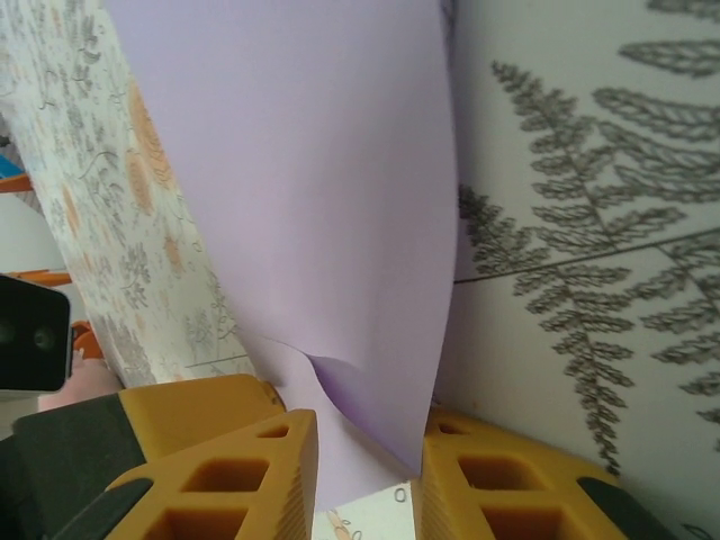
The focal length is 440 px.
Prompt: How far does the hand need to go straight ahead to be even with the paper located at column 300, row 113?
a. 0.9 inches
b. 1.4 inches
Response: a. 0.9 inches

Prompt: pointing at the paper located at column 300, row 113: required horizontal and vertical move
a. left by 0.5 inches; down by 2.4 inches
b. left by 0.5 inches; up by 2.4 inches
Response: b. left by 0.5 inches; up by 2.4 inches

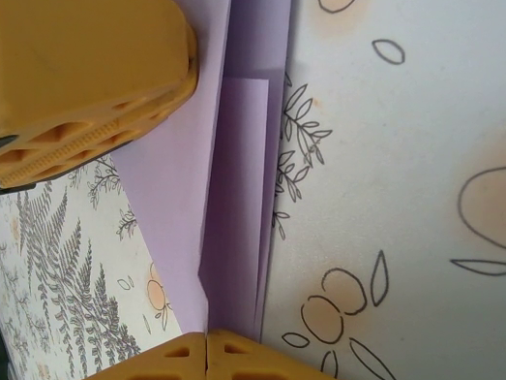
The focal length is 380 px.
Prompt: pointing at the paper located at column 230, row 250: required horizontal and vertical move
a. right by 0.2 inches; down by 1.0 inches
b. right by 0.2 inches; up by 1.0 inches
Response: b. right by 0.2 inches; up by 1.0 inches

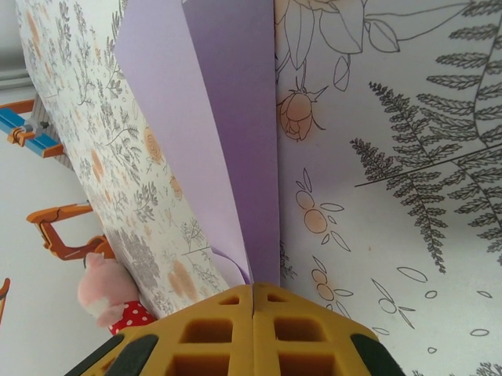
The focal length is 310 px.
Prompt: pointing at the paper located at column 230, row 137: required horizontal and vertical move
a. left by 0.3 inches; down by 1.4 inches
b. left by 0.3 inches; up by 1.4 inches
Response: b. left by 0.3 inches; up by 1.4 inches

